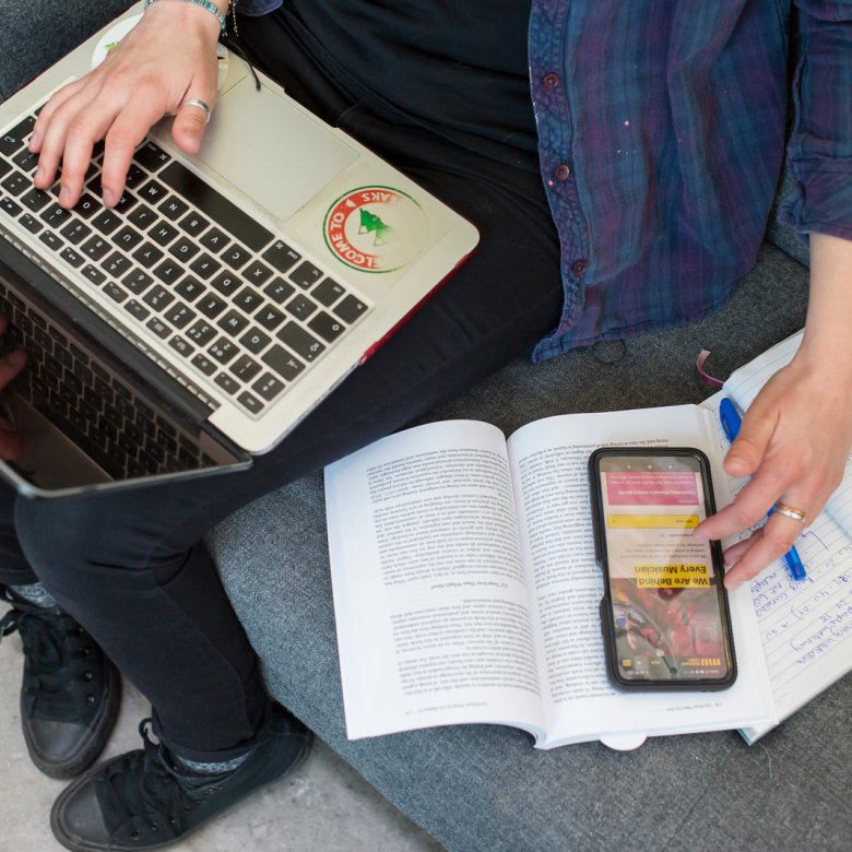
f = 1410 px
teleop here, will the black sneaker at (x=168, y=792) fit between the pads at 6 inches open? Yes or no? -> yes
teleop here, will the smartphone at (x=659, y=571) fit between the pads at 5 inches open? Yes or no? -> yes
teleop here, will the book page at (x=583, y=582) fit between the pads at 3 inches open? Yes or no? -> no
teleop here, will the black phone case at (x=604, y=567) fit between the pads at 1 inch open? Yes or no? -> no
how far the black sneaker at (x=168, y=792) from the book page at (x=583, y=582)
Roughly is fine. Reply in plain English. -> The estimated distance from the book page at (x=583, y=582) to the black sneaker at (x=168, y=792) is 41 centimetres.
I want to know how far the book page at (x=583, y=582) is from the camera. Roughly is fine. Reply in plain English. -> The estimated depth of the book page at (x=583, y=582) from the camera is 95 centimetres.
